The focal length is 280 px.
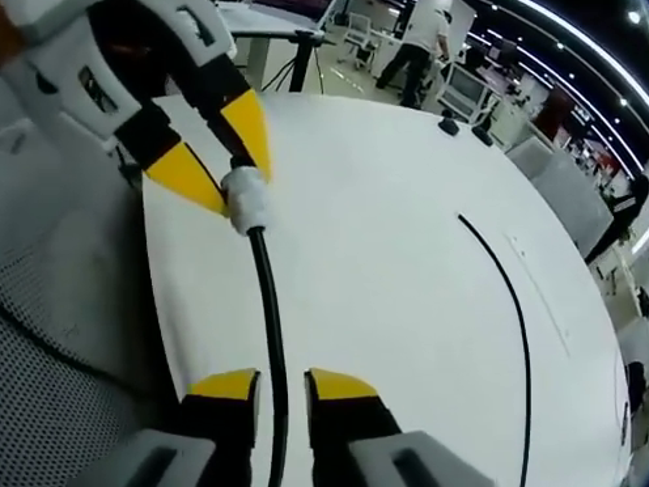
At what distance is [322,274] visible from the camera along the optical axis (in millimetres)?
272

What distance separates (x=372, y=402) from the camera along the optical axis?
78 millimetres

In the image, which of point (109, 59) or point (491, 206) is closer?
point (109, 59)

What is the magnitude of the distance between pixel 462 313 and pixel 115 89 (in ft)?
1.221

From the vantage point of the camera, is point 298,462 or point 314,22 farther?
point 314,22

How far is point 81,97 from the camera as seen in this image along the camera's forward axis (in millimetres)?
64

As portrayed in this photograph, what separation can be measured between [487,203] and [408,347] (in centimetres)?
42.6

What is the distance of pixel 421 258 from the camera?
0.337m

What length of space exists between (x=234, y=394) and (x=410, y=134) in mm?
641

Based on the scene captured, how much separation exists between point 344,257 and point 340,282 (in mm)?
32

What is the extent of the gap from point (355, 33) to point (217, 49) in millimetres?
5194

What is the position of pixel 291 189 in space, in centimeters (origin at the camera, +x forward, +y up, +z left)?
(33.4, 6.7, 4.0)

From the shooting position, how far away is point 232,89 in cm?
10.8

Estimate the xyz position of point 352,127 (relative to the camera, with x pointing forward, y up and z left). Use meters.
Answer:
(0.507, 0.226, -0.060)

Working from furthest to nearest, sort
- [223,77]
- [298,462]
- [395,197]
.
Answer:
1. [395,197]
2. [298,462]
3. [223,77]

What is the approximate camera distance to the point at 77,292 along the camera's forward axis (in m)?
0.130

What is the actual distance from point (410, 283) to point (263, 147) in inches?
9.31

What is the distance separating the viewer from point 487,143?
85.4cm

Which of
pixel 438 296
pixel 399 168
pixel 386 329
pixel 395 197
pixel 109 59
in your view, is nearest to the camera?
pixel 109 59

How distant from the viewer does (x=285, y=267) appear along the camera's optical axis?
0.263 m

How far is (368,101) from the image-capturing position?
0.648 m

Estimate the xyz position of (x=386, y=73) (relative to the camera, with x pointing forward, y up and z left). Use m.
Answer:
(3.362, 2.407, -0.962)

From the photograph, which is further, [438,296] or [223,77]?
[438,296]
